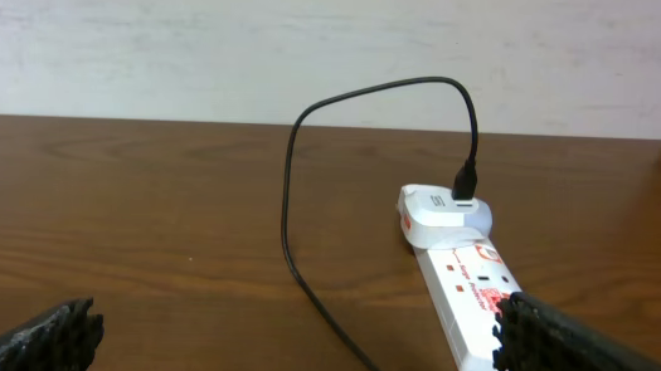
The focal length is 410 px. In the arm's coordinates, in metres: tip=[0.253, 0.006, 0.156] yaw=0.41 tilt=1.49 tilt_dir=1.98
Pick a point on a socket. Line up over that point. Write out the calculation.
Socket: pixel (471, 292)
Going straight down, the gripper lands: below the image
Offset right in the image ≈ 0.135 m
Offset up in the image ≈ 0.157 m
Image right, in the arm's axes = (cos(yaw), sin(yaw)) = (cos(0.41), sin(0.41)) = (0.917, 0.399)
Image up, in the arm's axes = (-sin(yaw), cos(yaw)) = (-0.399, 0.917)
Move = offset right · image right + offset up · image up = 0.135 · (0.917, 0.399) + 0.157 · (-0.399, 0.917) = (0.061, 0.198) m
Goal = tip + move = (0.253, 0.006) + (0.061, 0.198) = (0.314, 0.204) m
Distance to move = √(0.061² + 0.198²) = 0.207 m
Lined up to begin with (within 0.02 m)? 0.207 ≥ 0.02, so no
